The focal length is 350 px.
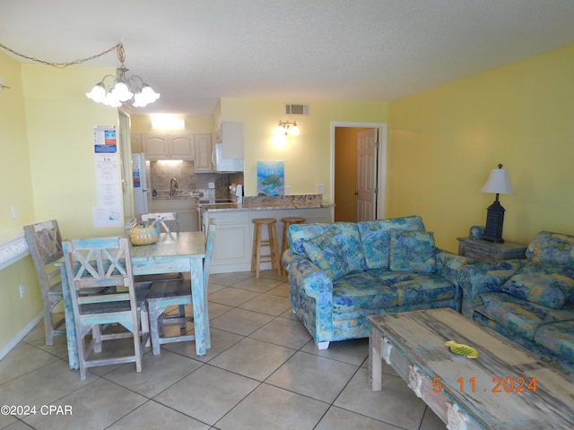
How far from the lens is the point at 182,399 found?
7.06ft

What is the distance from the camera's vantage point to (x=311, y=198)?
212 inches

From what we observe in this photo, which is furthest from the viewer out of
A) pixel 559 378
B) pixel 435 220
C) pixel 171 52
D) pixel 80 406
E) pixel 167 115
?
pixel 167 115

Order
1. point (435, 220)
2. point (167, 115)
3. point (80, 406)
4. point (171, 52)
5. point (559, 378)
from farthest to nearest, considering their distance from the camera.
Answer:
point (167, 115) > point (435, 220) > point (171, 52) > point (80, 406) > point (559, 378)

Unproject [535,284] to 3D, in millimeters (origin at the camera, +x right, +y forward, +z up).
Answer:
(1773, 2471, -495)

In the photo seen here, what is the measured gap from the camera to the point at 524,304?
2436 mm

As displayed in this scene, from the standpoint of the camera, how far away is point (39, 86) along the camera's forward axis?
131 inches

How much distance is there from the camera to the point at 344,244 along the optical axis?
10.6ft

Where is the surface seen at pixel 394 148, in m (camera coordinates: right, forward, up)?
(1.68, 5.42, 1.04)

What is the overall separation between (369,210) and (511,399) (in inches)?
185

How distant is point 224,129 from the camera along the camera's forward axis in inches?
192

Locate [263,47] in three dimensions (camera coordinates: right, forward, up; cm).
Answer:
(-20, 292, 141)

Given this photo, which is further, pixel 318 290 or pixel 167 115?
pixel 167 115

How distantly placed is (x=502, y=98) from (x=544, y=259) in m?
1.72

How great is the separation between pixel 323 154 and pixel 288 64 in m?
2.13

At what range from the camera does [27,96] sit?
130 inches

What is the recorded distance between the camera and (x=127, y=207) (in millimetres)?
4246

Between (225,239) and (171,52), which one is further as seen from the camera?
(225,239)

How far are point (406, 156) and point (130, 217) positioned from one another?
153 inches

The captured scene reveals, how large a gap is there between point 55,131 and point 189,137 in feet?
11.2

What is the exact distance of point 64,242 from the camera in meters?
2.19

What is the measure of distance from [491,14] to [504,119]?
4.90 ft

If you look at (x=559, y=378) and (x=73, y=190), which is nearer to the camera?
(x=559, y=378)
